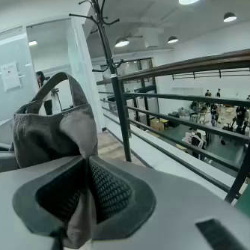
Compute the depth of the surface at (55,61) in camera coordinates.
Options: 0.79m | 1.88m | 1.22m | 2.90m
1.88m
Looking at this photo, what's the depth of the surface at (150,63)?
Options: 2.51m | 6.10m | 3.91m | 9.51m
6.10m
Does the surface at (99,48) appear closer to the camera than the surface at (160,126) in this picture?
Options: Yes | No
Yes
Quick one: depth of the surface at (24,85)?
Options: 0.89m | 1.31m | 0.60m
1.31m
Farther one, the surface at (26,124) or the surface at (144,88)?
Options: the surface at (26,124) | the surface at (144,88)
the surface at (144,88)
